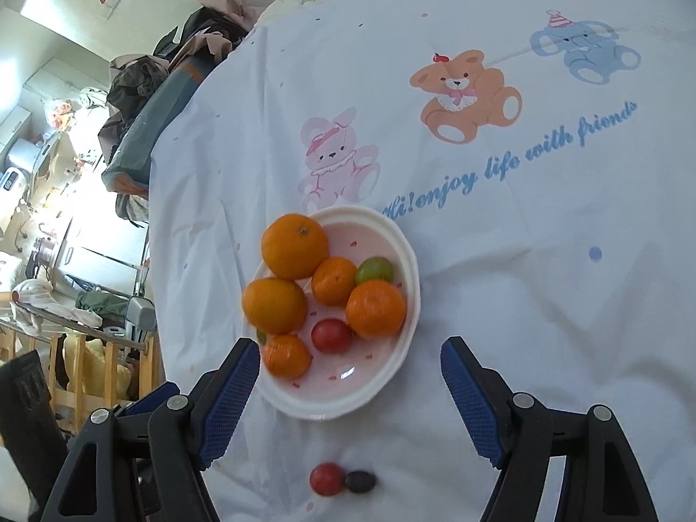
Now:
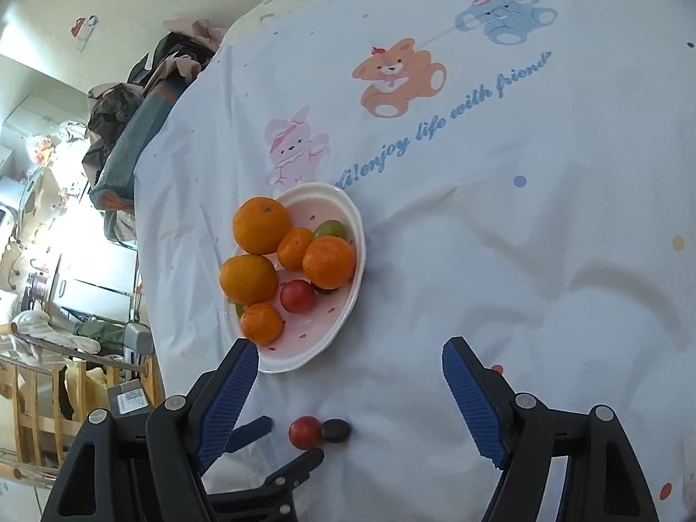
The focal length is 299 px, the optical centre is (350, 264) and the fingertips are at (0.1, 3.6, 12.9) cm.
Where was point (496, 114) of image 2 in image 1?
[576, 166]
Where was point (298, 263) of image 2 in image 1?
[336, 301]
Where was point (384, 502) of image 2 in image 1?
out of view
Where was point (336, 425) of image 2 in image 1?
[362, 477]
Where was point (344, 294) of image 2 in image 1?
[387, 345]
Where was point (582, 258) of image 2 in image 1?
[640, 349]
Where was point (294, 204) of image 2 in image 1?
[333, 225]
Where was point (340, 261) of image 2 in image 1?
[389, 315]
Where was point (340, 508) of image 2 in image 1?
out of view
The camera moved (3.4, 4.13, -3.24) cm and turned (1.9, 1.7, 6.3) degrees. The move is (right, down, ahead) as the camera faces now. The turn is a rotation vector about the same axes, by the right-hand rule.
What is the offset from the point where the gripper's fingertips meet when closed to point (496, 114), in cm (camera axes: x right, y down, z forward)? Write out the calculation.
In image 1: (576, 166)
Lens distortion: too large to triangulate
Depth by eye ≈ 21.1 cm
Right of the camera ≈ 12.6 cm
Down from the camera ≈ -12.9 cm
From the fingertips = (right, down, depth) − fingertips = (12.6, -12.9, 21.1) − (0.1, 3.6, 12.9) = (12.5, -16.5, 8.2) cm
Between the fingers? no
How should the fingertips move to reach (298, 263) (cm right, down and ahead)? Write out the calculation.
In image 1: (336, 301)
Lens distortion: small
Corrected for the turn = (336, 301) rotated by (-1.9, -1.7, -6.3) degrees = (332, 313)
Disparity in y = 313 − 263 = 50 px
Pixels from centre = 313 − 264 = 49 px
Depth = (focal length × move down − pixels from centre × move ahead) ÷ disparity = (299 × 4.13 − 49 × (-3.24)) ÷ 50 = (1234.87 − (-158.76)) ÷ 50 = 1393.63 ÷ 50 = 27.9 cm
Right of the camera = (x − centre x) × depth ÷ focal length = (298 − 350) × 27.9 ÷ 299 = -4.9 cm
Down from the camera = (y − centre y) × depth ÷ focal length = (263 − 264) × 27.9 ÷ 299 = -0.1 cm
From the fingertips = (right, down, depth) − fingertips = (-4.9, -0.1, 27.9) − (0.1, 3.6, 12.9) = (-5.0, -3.7, 15.0) cm
Between the fingers? no
